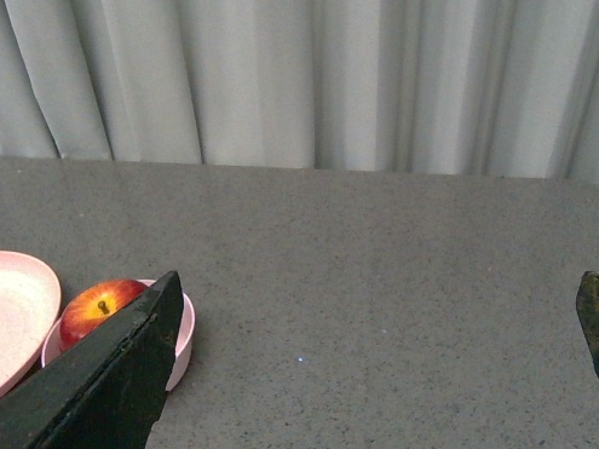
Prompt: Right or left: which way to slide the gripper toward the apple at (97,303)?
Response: left

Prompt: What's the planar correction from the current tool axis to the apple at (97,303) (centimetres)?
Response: 19.1 to the left; 20.4 down

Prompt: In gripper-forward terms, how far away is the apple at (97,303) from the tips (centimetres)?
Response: 19.7

